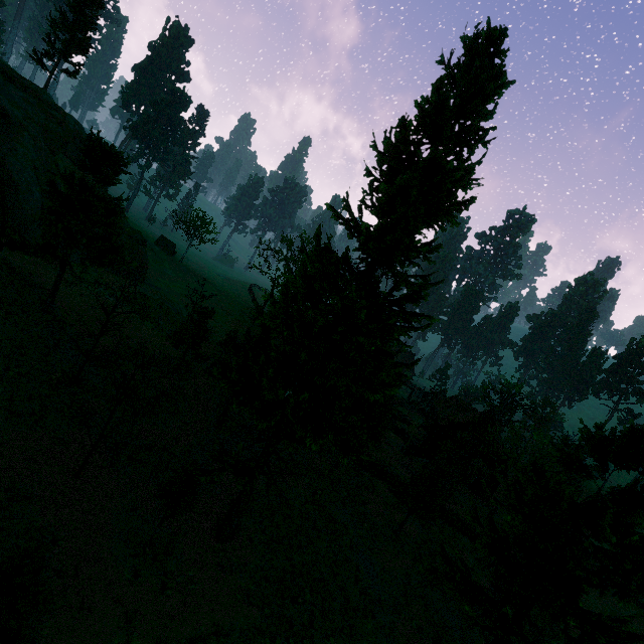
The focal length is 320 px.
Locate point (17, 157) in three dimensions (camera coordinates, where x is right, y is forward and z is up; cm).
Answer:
(-2450, 2592, 1324)

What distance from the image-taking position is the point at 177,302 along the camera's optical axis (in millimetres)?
40125

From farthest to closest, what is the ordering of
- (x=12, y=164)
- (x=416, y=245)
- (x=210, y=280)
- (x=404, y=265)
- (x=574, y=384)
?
(x=574, y=384), (x=210, y=280), (x=12, y=164), (x=404, y=265), (x=416, y=245)

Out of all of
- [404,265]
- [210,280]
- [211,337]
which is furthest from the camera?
[210,280]

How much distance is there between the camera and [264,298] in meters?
24.0

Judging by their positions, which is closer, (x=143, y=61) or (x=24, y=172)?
(x=24, y=172)

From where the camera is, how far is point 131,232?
35188 millimetres

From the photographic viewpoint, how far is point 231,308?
172 ft

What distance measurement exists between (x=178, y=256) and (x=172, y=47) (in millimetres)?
50114

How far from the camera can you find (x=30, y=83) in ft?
110

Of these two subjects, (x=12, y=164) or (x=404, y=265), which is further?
(x=12, y=164)

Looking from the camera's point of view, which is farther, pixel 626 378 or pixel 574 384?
pixel 574 384

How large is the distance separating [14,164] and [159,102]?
66105 mm

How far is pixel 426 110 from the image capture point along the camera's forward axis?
12.8 metres

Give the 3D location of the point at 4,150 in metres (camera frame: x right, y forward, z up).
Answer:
(-25.11, 25.47, 13.57)

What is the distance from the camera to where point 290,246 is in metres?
47.7

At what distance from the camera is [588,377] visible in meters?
75.1

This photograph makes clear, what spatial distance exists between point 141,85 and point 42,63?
1598 inches

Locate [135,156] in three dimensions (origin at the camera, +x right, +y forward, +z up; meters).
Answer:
(-41.34, 71.31, 36.66)

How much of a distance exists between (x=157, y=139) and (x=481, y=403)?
96.9 m

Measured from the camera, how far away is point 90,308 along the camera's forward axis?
25562 mm

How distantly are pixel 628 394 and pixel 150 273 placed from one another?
97139 millimetres

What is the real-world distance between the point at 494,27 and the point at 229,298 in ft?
173
